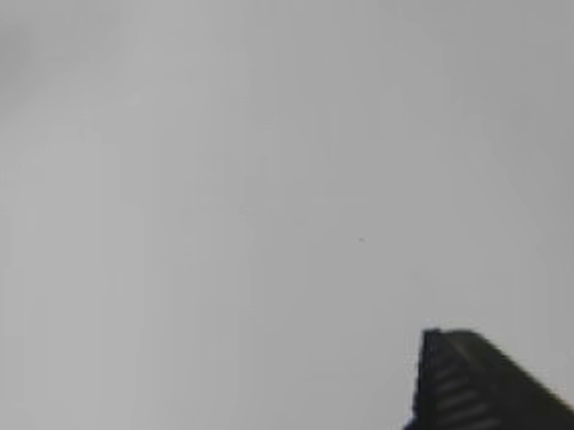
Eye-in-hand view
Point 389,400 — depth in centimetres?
37.3
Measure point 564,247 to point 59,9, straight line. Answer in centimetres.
26.1
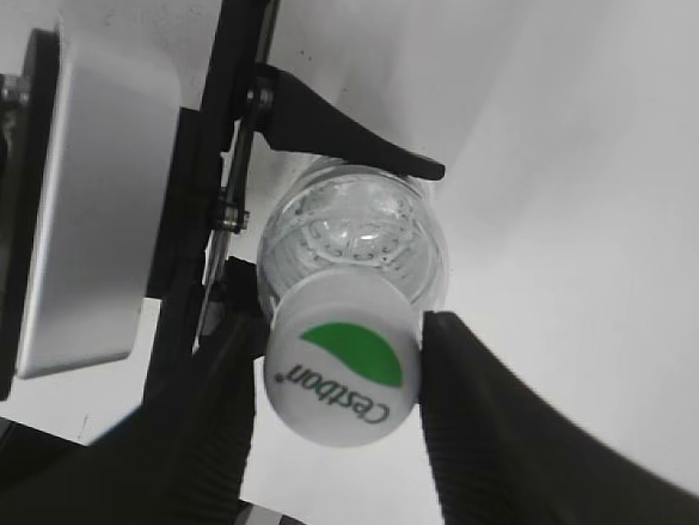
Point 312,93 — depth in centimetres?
18.5
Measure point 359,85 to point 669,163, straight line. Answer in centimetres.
14.1
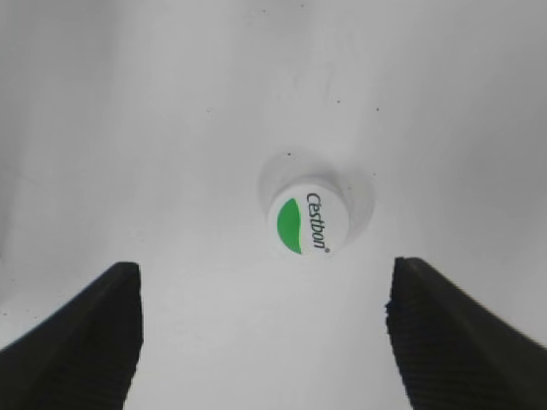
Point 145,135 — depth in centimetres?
17.7
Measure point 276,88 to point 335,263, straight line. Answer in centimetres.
6.8
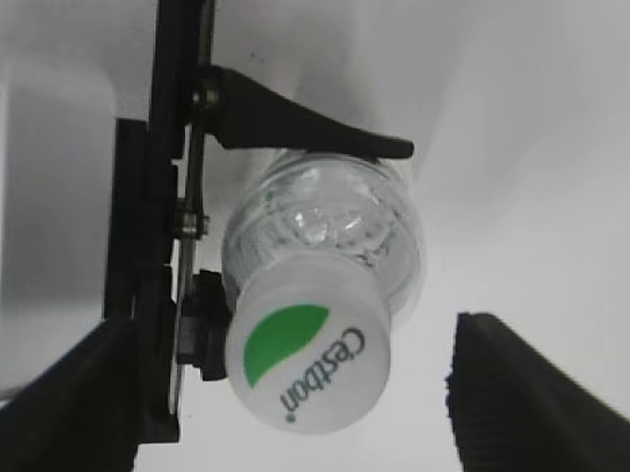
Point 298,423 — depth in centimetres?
12.6
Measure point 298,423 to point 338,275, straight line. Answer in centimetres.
2.9
